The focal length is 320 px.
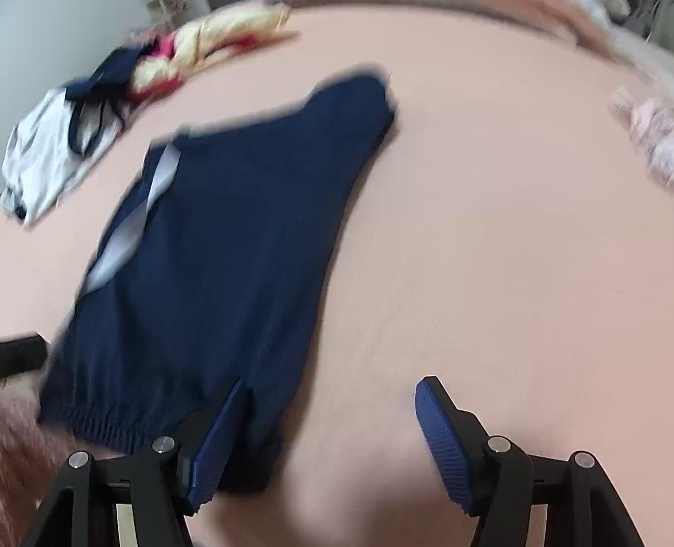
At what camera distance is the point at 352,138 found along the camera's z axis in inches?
8.99

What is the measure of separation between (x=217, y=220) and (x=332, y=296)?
0.096 meters

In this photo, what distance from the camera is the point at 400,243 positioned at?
0.199m

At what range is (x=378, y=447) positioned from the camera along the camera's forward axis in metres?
0.137

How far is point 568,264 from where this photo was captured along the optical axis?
17.6 cm

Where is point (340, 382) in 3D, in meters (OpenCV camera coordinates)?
(0.002, 0.056, 0.157)

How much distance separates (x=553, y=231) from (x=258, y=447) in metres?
0.237

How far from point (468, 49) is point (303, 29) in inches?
13.36

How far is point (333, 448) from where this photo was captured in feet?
0.458

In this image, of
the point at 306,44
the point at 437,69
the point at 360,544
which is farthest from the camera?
the point at 306,44

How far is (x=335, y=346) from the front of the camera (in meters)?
0.168

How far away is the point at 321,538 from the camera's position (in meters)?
0.114

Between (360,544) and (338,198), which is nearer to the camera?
(360,544)

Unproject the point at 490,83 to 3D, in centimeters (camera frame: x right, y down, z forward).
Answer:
(19.6, -24.8, 31.7)

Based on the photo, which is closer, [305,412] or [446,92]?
[305,412]

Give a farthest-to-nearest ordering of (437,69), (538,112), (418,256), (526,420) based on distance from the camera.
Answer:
(437,69), (538,112), (418,256), (526,420)

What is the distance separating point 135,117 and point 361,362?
47.4cm

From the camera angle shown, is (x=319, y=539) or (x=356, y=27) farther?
(x=356, y=27)

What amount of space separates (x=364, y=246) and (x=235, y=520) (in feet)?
0.595

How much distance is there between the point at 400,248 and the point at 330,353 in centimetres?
8.0

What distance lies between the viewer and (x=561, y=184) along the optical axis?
215 millimetres

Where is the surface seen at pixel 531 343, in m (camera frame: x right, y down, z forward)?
(0.112, 0.038, 0.153)

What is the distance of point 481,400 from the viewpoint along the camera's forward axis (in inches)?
5.59
